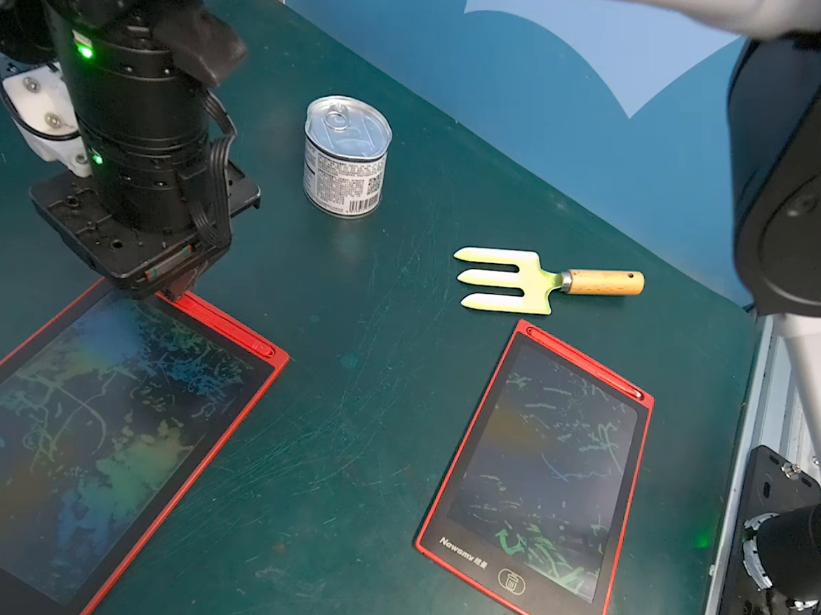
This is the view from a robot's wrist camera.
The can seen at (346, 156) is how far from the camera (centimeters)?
Approximately 38.5 cm.
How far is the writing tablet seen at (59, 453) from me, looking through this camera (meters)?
Approximately 0.286 m.
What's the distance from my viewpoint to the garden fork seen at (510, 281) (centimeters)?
Approximately 44.7 cm.
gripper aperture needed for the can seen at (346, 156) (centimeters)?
Approximately 6.8 cm.
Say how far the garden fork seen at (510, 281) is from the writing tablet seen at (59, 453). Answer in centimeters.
Approximately 36.0 cm.
